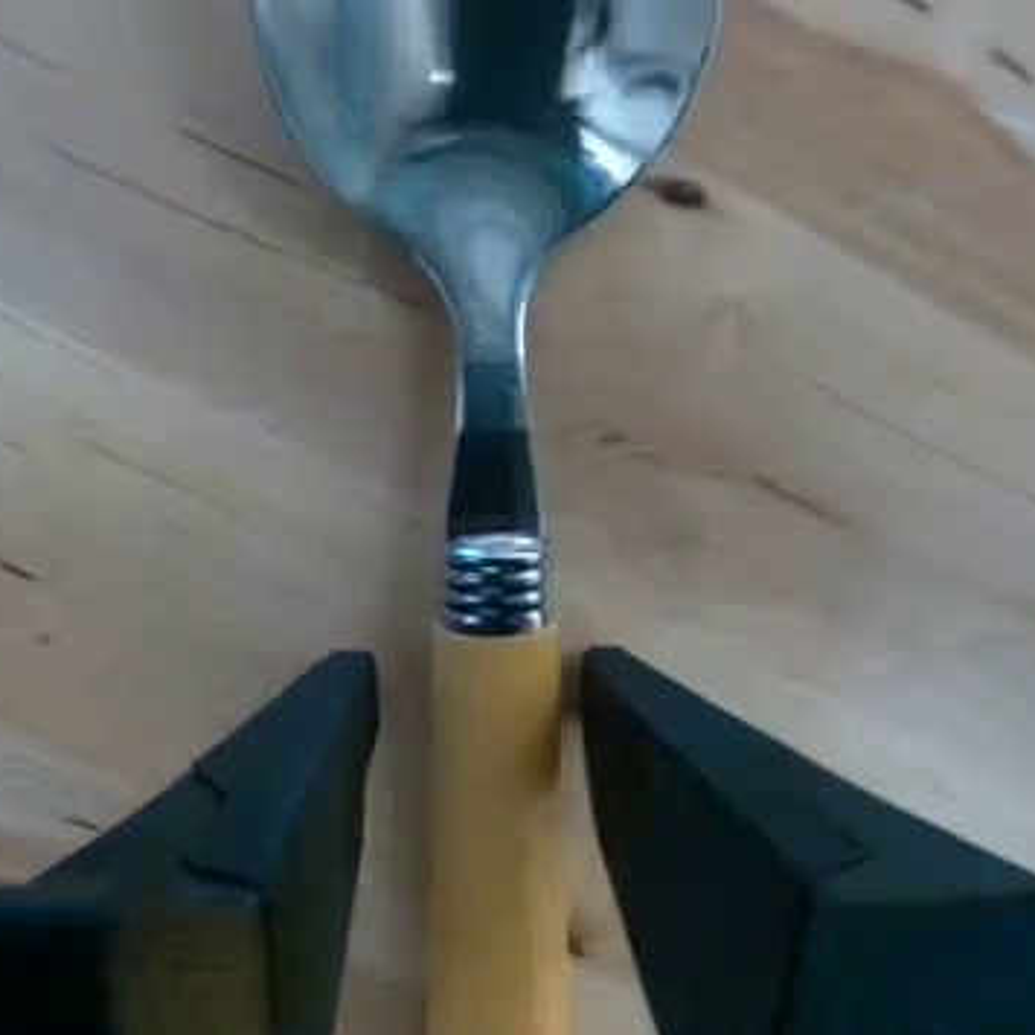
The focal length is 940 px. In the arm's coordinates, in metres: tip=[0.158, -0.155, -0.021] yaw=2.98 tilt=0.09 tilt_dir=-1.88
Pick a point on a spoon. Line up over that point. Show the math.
Spoon: pixel (489, 175)
Where the gripper would land: (474, 687)
Gap right in the image ~ -0.002 m
Gap up in the image ~ 0.054 m
Image right, in the arm's axes = (cos(yaw), sin(yaw)) = (cos(2.98), sin(2.98)) = (-0.987, 0.161)
Image up, in the arm's axes = (-sin(yaw), cos(yaw)) = (-0.161, -0.987)
Move = gap right * image right + gap up * image up = -0.002 * (-0.987, 0.161) + 0.054 * (-0.161, -0.987) = (-0.007, -0.054) m
New position = tip + move = (0.158, -0.155) + (-0.007, -0.054) = (0.151, -0.209) m
Distance to move = sqrt((-0.007)**2 + (-0.054)**2) = 0.054 m
Lined up before moving (within 0.02 m)? 0.054 >= 0.02, so no
